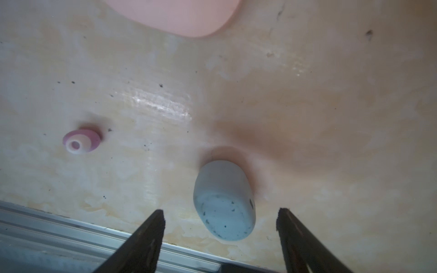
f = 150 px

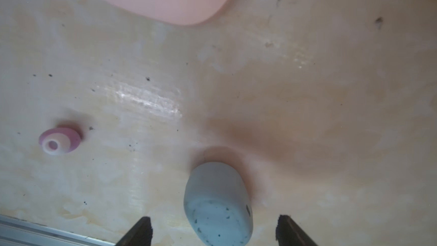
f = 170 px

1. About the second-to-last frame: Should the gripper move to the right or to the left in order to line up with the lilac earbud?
left
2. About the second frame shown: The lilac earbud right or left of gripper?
left
